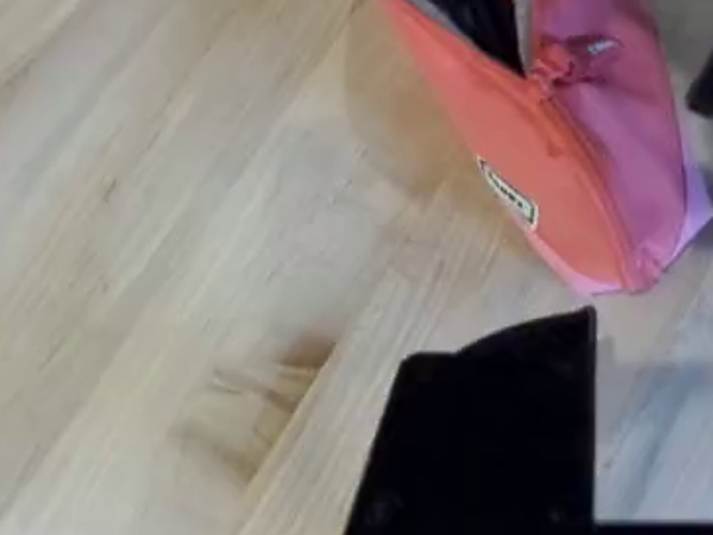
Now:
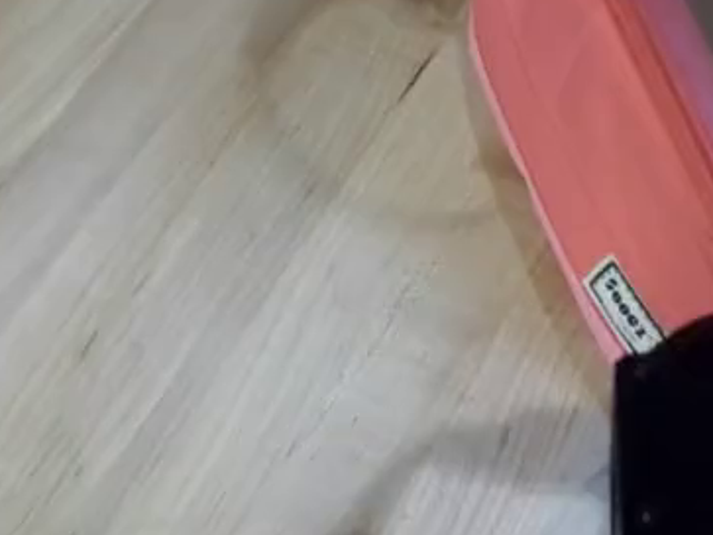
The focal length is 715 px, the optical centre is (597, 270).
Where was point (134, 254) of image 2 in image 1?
[145, 119]
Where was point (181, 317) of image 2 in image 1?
[184, 170]
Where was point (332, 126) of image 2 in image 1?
[308, 19]
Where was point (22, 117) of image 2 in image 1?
[49, 2]
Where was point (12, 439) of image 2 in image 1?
[53, 260]
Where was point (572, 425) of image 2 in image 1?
[493, 264]
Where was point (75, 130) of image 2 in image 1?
[94, 15]
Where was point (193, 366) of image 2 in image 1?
[194, 209]
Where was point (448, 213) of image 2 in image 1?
[401, 93]
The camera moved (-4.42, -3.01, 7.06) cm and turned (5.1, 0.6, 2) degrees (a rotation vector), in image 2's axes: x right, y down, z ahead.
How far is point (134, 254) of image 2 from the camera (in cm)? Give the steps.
Same point in image 1: (145, 119)
Lens distortion: small
Without the rotation = (145, 119) rotated by (-5.1, -0.6, -2) degrees = (137, 199)
Shift in y = 199 - 254 = -55 px
Pixels from centre = 199 - 270 = -71 px
Depth = (focal length * move down - pixels from centre * move ahead) / shift = (715 * (-3.01) - (-71) * 7.06) / (-55) = (-2152.15 - (-501.26)) / (-55) = -1650.89 / (-55) = 30.0 cm
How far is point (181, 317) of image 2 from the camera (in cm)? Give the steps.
Same point in image 1: (184, 170)
Lens distortion: small
Without the rotation = (184, 170) rotated by (-5.1, -0.6, -2) degrees = (175, 248)
Shift in y = 248 - 317 = -69 px
Pixels from centre = 248 - 270 = -22 px
Depth = (focal length * move down - pixels from centre * move ahead) / shift = (715 * (-3.01) - (-22) * 7.06) / (-69) = (-2152.15 - (-155.32)) / (-69) = -1996.83 / (-69) = 28.9 cm
